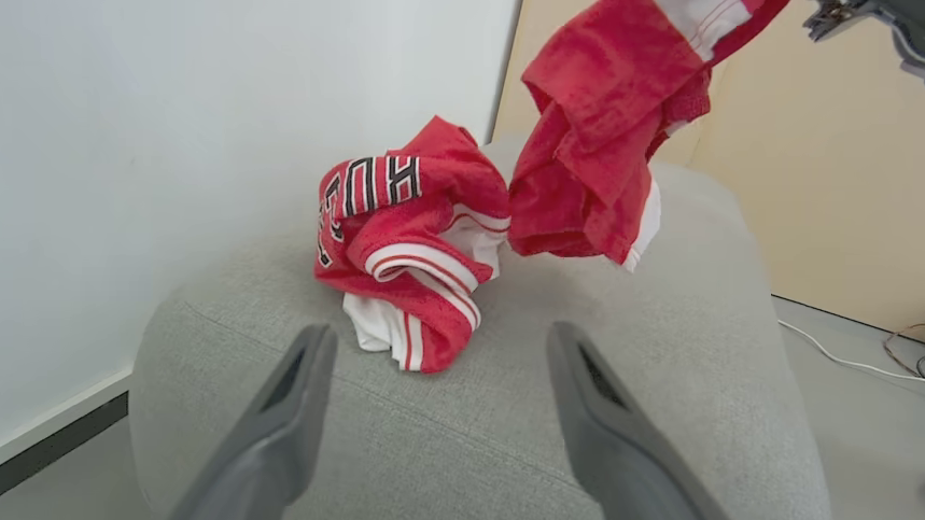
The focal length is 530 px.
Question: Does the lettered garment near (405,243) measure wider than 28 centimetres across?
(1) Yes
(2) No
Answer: (2)

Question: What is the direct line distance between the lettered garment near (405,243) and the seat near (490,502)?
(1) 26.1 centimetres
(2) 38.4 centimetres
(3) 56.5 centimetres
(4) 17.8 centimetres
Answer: (4)

